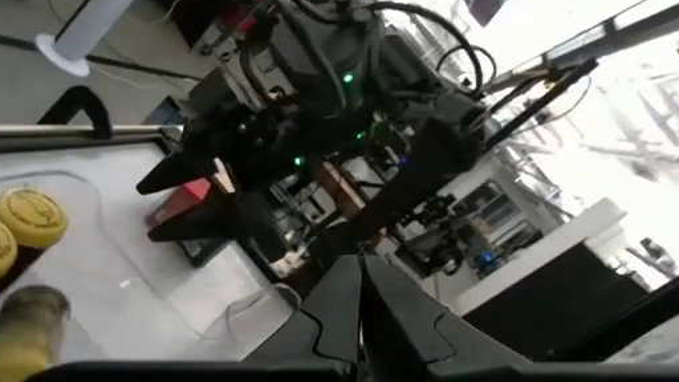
At what distance from the camera does the spot at pixel (352, 224) appear?
71 cm.
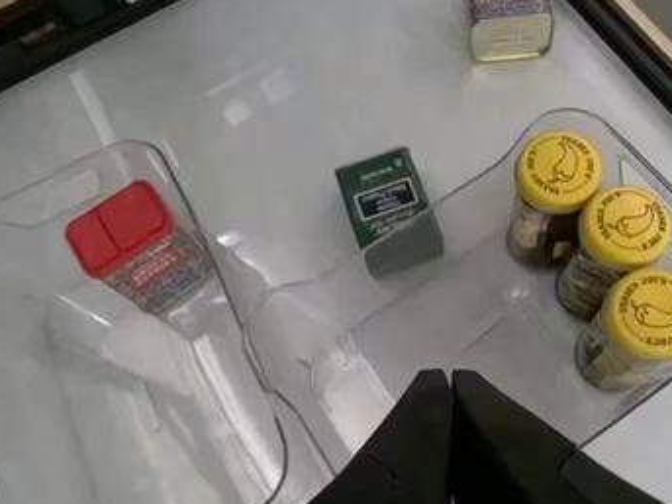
At what distance from the camera does the spot at pixel (145, 136) appear?
57 cm.
